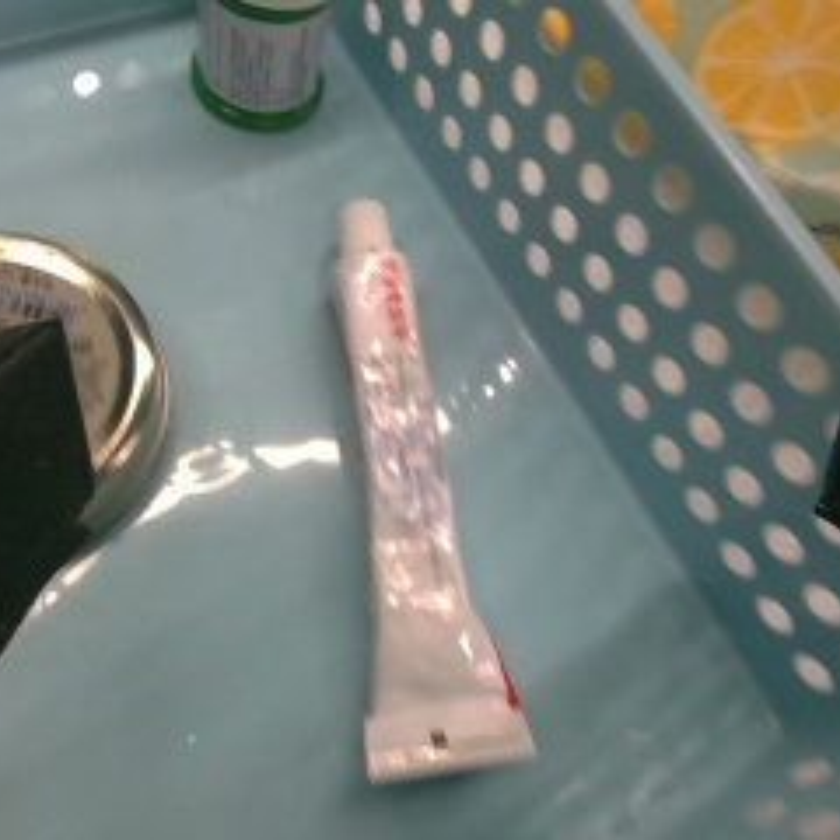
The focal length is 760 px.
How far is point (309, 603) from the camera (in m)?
0.176
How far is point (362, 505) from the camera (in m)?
0.186
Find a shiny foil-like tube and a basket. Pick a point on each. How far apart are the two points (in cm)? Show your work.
Shiny foil-like tube: pixel (407, 488), depth: about 16.9 cm
Basket: pixel (715, 330), depth: about 15.9 cm
Offset in the image plane: about 7.3 cm
Depth offset = 16.9 - 15.9 = 1.0 cm
Distance = sqrt(offset in the image plane^2 + depth offset^2) = sqrt(7.3^2 + 1.0^2) = 7.4 cm
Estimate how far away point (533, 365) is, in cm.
21.1
